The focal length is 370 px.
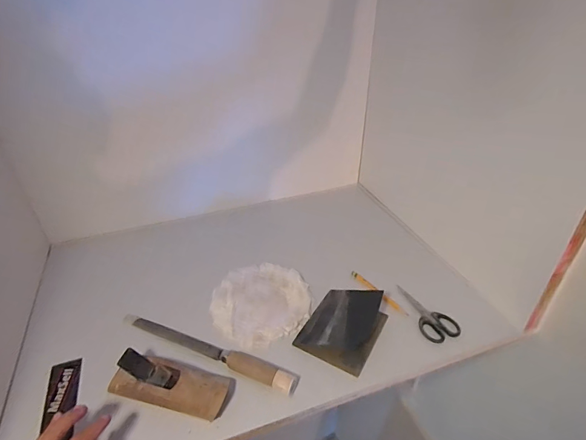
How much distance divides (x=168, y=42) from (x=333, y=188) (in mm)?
538

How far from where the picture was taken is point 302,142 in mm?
955

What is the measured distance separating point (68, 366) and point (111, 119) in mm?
420

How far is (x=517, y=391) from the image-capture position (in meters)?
0.837

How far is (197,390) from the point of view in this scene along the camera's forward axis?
0.499 metres

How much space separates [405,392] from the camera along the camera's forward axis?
3.616 ft

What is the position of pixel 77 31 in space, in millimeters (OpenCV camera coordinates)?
(-312, -272, 524)

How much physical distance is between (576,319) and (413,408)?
50.8cm

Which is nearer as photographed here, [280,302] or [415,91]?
[280,302]

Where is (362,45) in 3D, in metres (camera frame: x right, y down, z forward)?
(0.161, -0.403, 0.855)

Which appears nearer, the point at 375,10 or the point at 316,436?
the point at 375,10

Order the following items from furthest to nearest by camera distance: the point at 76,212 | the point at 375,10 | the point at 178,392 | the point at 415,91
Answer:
the point at 415,91 > the point at 375,10 > the point at 76,212 > the point at 178,392

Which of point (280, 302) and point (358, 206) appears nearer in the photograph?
point (280, 302)

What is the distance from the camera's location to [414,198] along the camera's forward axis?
0.988 m

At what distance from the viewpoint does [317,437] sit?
6.164 feet

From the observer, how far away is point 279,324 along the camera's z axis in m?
0.625

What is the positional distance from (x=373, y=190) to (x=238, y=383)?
2.141ft

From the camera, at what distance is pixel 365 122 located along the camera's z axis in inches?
37.47

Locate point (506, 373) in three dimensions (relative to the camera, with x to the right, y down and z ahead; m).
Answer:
(0.493, 0.352, 0.862)

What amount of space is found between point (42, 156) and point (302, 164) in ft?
1.942

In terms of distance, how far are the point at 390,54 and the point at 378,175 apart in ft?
0.987

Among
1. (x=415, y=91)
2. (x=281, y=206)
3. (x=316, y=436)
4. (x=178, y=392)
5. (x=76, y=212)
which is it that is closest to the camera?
(x=178, y=392)

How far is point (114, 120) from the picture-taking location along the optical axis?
25.98 inches
